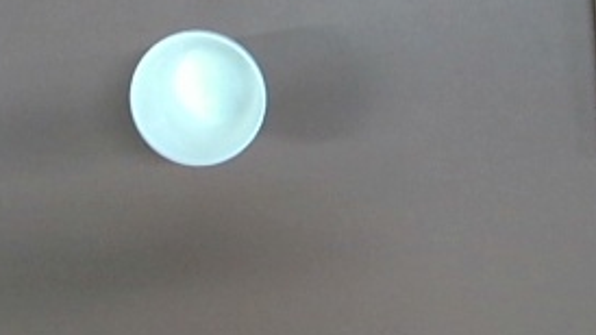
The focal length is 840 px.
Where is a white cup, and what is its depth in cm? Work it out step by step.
Position in the image: (194, 88)
Edges: (131, 97), (266, 97)
Span in pixels = 266 - 131 = 135 px
Actual span ≈ 7.7 cm
Depth = focal length · actual span / span in pixels = 840 · 7.7 / 135 = 47.9 cm
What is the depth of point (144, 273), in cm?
57.5
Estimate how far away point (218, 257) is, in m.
0.572
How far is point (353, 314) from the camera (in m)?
0.574
